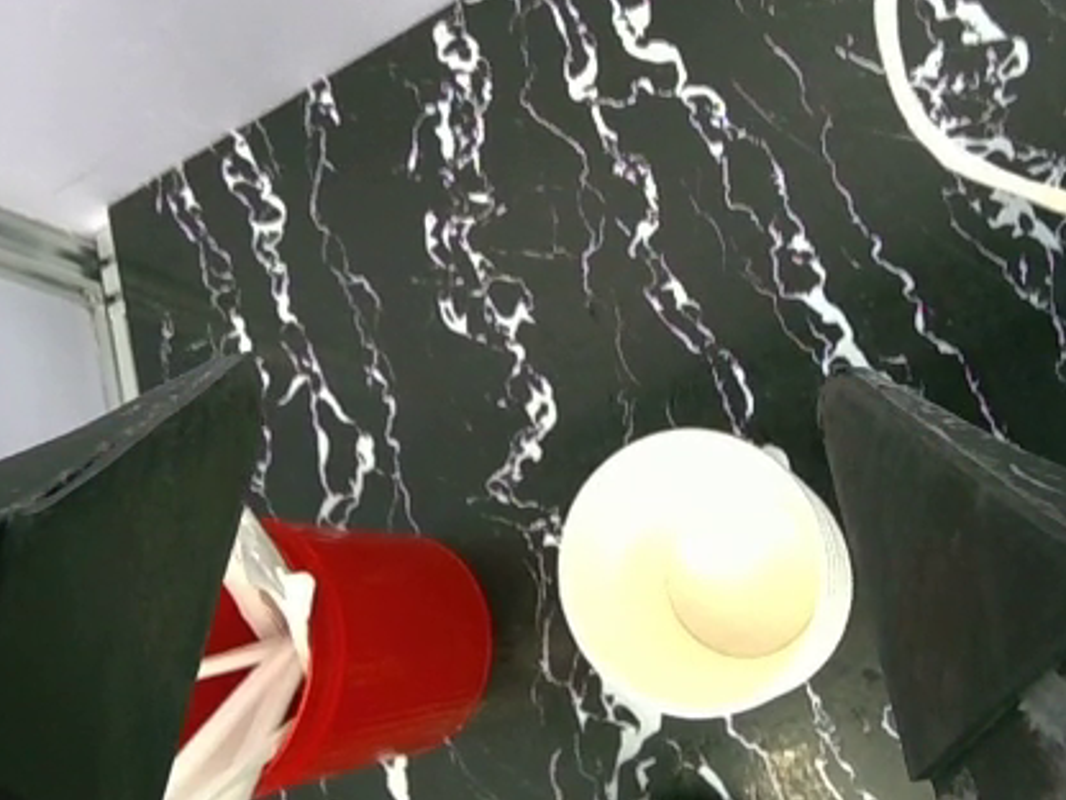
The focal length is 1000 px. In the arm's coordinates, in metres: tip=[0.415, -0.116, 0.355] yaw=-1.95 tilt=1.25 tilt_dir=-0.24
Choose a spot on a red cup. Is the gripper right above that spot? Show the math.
Red cup: at (398, 621)
Where the gripper would land: (824, 553)
Gap right in the image: about -0.168 m
Gap up in the image: about -0.032 m
Image right, in the arm's axes = (cos(yaw), sin(yaw)) = (cos(-1.95), sin(-1.95)) = (-0.370, -0.929)
Image up, in the arm's axes = (-sin(yaw), cos(yaw)) = (0.929, -0.370)
Move = gap right * image right + gap up * image up = -0.168 * (-0.370, -0.929) + (-0.032) * (0.929, -0.370) = (0.032, 0.168) m
New position = tip + move = (0.415, -0.116) + (0.032, 0.168) = (0.447, 0.052) m
Distance to move = sqrt(0.032^2 + 0.168^2) = 0.171 m
Lined up (within 0.02 m)? 0.171 >= 0.02, so no
